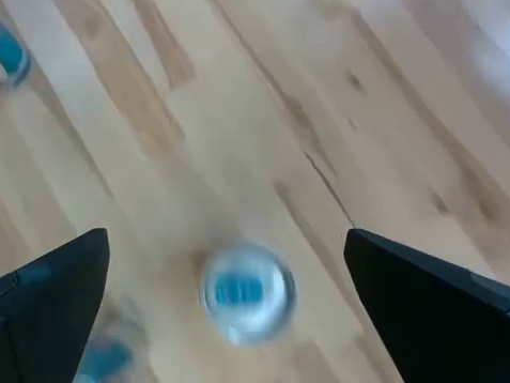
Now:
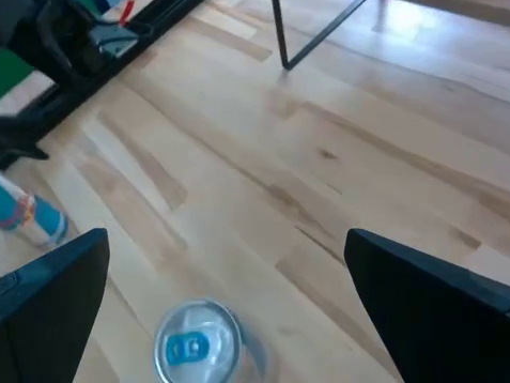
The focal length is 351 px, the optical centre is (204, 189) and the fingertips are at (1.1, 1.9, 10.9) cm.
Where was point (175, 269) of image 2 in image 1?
[167, 159]
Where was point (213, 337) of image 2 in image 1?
[268, 286]
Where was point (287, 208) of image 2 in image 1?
[299, 127]
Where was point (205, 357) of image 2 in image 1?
[259, 304]
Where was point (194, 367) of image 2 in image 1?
[245, 310]
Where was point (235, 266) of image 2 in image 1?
[233, 176]
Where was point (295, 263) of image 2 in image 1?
[293, 189]
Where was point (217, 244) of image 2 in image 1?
[218, 145]
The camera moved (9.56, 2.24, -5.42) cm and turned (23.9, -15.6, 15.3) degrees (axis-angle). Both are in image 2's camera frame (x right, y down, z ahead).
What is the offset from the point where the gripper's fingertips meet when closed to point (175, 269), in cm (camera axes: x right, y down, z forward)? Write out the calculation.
In image 1: (167, 159)
Lens distortion: small
Corrected for the turn = (167, 159) rotated by (-23.9, 15.6, -15.3) degrees = (278, 308)
Disparity in x = 278 - 175 = 103 px
Pixels from centre = 278 - 204 = 74 px
Depth = (focal length · move right - pixels from centre · move ahead) / disparity = (351 · 9.56 - 74 · (-5.42)) / 103 = (3355.56 - (-401.08)) / 103 = 3756.64 / 103 = 36.5 cm
Right of the camera = (x - centre x) · depth / focal length = (175 - 204) · 36.5 / 351 = -3.0 cm
Down from the camera = (y - centre y) · depth / focal length = (269 - 189) · 36.5 / 351 = 8.3 cm
From the fingertips = (right, down, depth) - fingertips = (-3.0, 8.3, 36.5) - (1.1, 1.9, 10.9) = (-4.1, 6.4, 25.6) cm
Is that point where the fingertips would close? no
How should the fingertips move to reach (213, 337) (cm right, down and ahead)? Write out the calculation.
In image 1: (268, 286)
Lens distortion: small
Corrected for the turn = (268, 286) rotated by (-23.9, 15.6, -15.3) degrees = (464, 455)
Disparity in x = 464 - 213 = 251 px
Pixels from centre = 464 - 204 = 260 px
Depth = (focal length · move right - pixels from centre · move ahead) / disparity = (351 · 9.56 - 260 · (-5.42)) / 251 = (3355.56 - (-1409.2)) / 251 = 4764.76 / 251 = 19.0 cm
Right of the camera = (x - centre x) · depth / focal length = (213 - 204) · 19.0 / 351 = 0.5 cm
Down from the camera = (y - centre y) · depth / focal length = (337 - 189) · 19.0 / 351 = 8.0 cm
From the fingertips = (right, down, depth) - fingertips = (0.5, 8.0, 19.0) - (1.1, 1.9, 10.9) = (-0.6, 6.1, 8.1) cm
Is that point where the fingertips would close? no
